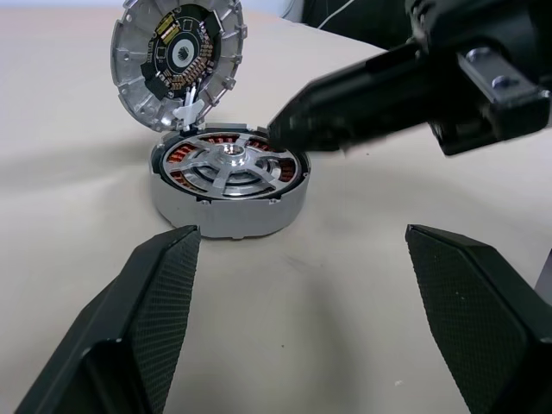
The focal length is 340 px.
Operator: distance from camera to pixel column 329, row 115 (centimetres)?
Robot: Somewhere near 14.0 cm.
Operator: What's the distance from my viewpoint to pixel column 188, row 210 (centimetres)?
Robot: That's 17.6 cm.
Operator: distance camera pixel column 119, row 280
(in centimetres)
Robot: Depth: 6.6 cm.
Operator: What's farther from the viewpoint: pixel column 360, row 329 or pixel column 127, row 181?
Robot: The more distant is pixel column 127, row 181.
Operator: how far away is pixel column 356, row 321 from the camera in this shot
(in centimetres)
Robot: Maybe 15.2 cm.
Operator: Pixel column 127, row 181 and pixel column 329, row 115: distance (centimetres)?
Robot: I get 15.0 cm.
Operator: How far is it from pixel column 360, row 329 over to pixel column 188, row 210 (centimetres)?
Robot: Looks like 10.1 cm.
